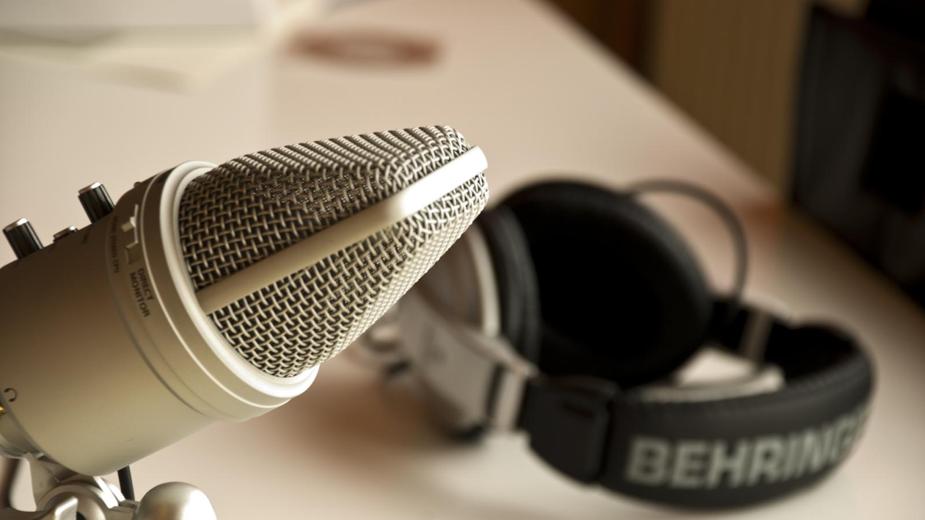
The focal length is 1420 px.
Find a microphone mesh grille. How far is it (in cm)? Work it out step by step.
Location: (309, 207)
Endpoints: (195, 288), (467, 149)
Apparent size = sqrt((467 - 195)^2 + (288 - 149)^2) = 305 px
Actual size: about 7.0 cm
Depth = focal length * actual size / apparent size = 1420 * 7.0 / 305 = 32.6 cm
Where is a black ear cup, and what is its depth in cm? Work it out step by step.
Location: (608, 284)
Endpoints: (534, 186), (673, 369)
Apparent size = sqrt((673 - 534)^2 + (369 - 186)^2) = 230 px
Actual size: about 8.6 cm
Depth = focal length * actual size / apparent size = 1420 * 8.6 / 230 = 53.1 cm
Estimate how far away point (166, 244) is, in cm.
32.6
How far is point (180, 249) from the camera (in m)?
0.328
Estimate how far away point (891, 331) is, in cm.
59.0
